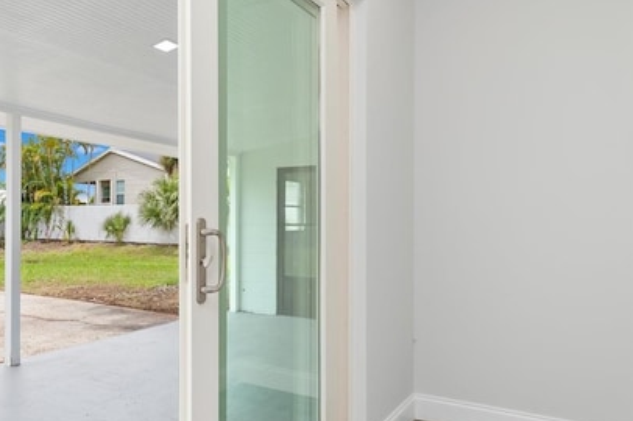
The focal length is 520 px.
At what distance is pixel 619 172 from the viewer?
2.76 m

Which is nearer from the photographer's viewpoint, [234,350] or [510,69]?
[234,350]

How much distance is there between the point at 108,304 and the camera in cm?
800

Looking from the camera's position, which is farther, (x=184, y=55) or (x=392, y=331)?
(x=392, y=331)

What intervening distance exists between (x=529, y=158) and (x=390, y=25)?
1.02 m

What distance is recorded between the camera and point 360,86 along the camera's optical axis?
2.46 m

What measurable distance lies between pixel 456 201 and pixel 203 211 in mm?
1936

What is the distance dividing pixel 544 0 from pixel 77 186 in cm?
598

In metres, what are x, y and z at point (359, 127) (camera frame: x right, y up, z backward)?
(0.19, 0.38, -2.46)

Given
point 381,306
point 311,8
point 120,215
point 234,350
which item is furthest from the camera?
point 120,215

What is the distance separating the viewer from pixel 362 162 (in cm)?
245

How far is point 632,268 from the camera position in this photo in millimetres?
2724

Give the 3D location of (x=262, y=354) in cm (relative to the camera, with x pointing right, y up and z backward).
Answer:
(-20, -53, -189)

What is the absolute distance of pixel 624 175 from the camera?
2753mm

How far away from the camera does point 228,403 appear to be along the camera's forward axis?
5.48 ft

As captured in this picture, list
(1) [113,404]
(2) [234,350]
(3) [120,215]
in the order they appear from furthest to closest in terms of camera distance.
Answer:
(3) [120,215]
(1) [113,404]
(2) [234,350]

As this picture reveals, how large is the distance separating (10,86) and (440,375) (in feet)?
13.5

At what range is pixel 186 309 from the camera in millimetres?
1447

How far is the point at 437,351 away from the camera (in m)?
3.09

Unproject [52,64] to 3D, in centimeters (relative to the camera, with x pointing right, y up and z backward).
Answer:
(-207, 114, -396)

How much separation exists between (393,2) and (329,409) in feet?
6.80

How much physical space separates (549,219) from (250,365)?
1876 millimetres

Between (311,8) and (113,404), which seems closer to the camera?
(311,8)
